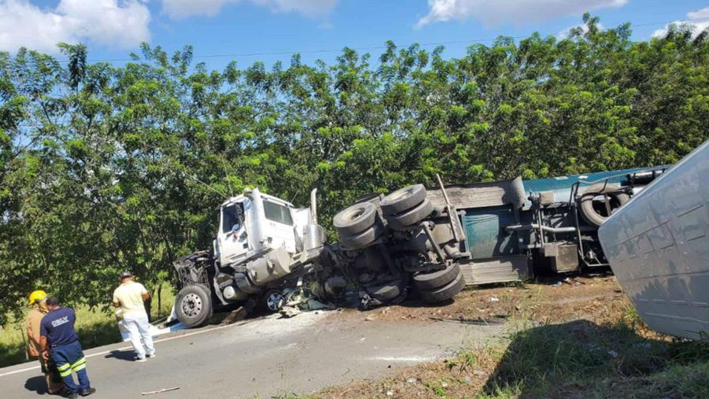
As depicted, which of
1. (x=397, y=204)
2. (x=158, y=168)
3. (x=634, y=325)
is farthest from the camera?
(x=158, y=168)

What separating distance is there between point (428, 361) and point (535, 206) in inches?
182

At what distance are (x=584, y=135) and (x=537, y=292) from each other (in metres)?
8.22

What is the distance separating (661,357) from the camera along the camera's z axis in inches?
193

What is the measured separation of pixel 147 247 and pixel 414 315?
835cm

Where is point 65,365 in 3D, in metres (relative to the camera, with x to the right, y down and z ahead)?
(-3.55, 2.04, 6.59)

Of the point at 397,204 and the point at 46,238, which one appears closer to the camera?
the point at 397,204

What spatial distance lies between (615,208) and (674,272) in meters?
6.53

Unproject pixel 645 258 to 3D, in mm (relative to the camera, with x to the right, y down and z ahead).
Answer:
(2319, 468, 4277)

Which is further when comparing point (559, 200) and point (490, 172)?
point (490, 172)

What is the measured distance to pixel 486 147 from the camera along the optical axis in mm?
15523

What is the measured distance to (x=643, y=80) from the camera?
17703 millimetres

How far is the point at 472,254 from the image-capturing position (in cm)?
1019

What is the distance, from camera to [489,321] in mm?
7859

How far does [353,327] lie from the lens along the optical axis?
855 cm

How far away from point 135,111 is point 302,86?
15.5 feet

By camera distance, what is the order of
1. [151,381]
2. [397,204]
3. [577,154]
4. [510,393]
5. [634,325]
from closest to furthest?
[510,393]
[634,325]
[151,381]
[397,204]
[577,154]

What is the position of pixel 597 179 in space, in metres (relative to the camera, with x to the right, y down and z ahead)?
(4.88, -0.40, 10.79)

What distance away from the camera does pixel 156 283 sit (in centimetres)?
1408

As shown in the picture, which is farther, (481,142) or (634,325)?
(481,142)

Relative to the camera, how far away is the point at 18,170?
12.4 m

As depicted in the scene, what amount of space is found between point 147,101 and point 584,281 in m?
11.0

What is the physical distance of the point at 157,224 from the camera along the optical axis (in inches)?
548
